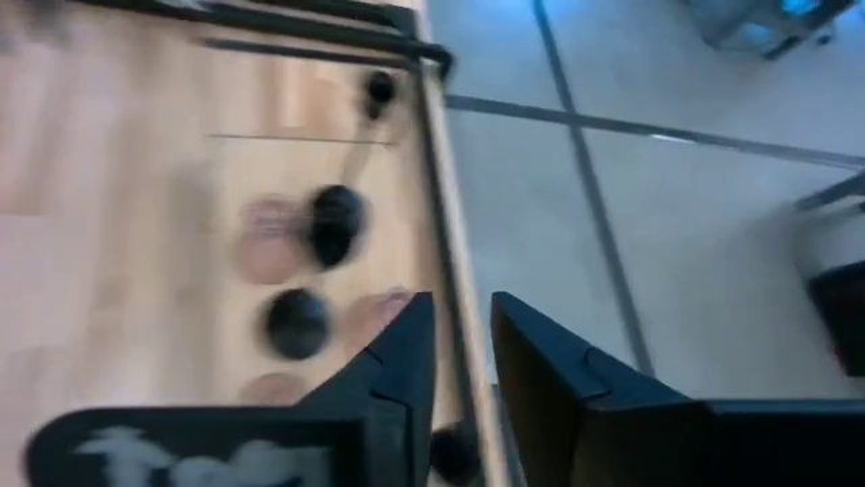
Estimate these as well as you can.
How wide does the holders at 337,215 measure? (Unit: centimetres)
Around 6.0 centimetres.
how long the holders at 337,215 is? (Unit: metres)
Around 0.090 metres.
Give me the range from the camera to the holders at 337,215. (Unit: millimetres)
Around 454 millimetres.
